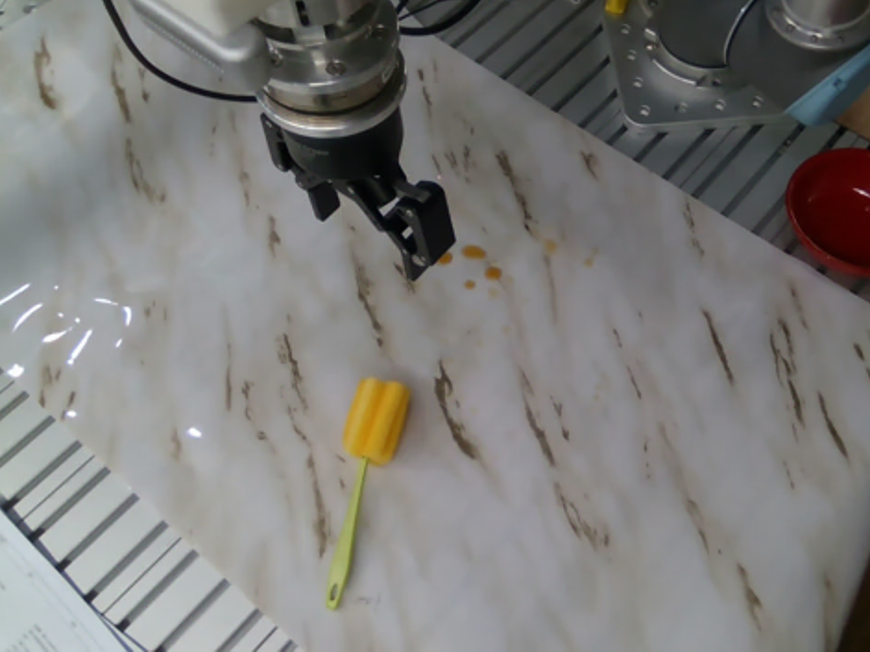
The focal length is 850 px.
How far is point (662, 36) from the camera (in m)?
1.007
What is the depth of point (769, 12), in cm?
85.4
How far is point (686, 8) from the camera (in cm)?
94.0
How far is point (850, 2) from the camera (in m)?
0.786
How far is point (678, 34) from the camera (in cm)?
97.3
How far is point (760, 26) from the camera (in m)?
0.887
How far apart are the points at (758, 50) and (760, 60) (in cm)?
1.0
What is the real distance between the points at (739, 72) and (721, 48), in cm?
3.3
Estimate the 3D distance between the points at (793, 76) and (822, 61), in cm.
3.6
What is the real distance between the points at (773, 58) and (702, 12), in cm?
10.3
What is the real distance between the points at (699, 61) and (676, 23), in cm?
5.2
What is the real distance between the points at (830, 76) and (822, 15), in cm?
7.0
